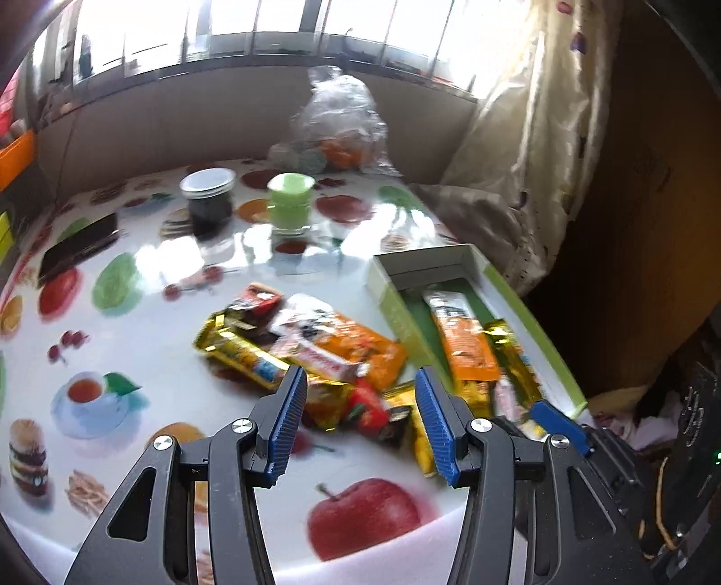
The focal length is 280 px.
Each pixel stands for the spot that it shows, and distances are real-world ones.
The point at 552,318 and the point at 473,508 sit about 96.6 cm from each other.
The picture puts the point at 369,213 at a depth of 39.8 cm.
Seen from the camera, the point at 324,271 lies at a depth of 30.2 cm.
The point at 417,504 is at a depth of 16.5 cm.
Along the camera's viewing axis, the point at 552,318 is 77.6 cm out.
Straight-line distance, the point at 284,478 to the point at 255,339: 12.0 cm.
